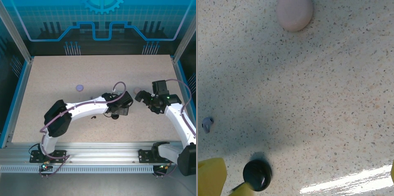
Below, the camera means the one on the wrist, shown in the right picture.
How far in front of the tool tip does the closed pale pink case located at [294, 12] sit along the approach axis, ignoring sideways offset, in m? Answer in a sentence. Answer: For the fingertips to be even with the closed pale pink case located at [294, 12], the arm must advance 0.164 metres.
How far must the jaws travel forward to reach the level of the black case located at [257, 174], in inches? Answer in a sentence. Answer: The gripper's remaining advance to be level with the black case located at [257, 174] is 4.4 inches.
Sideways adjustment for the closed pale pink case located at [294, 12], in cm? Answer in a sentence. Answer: The lateral shift required before the jaws line up with the closed pale pink case located at [294, 12] is 1.6 centimetres to the left.
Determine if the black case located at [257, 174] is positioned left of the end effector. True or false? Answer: true
